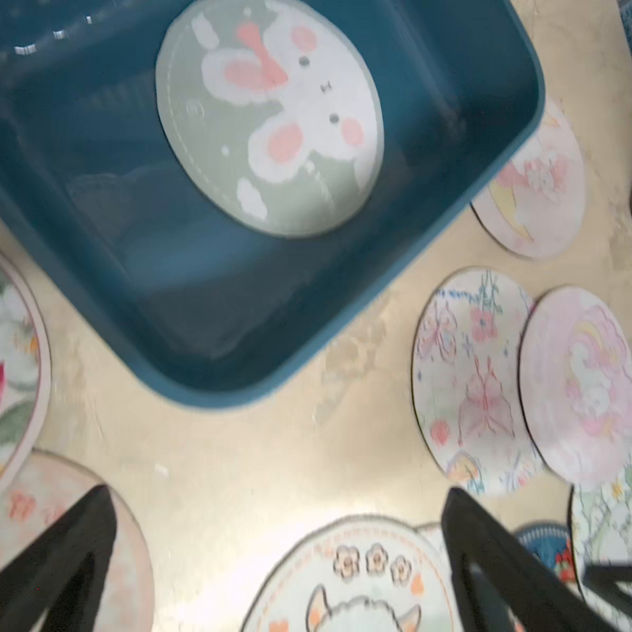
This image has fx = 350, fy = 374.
Compared with the right side of the image, does the left side show more or less of the pink Rainbow Horse coaster at [580, 385]?
Answer:
Less.
Dragging the pink Rainbow Horse coaster at [580, 385] to the left in the image: away from the centre or toward the centre?
Answer:
Toward the centre.
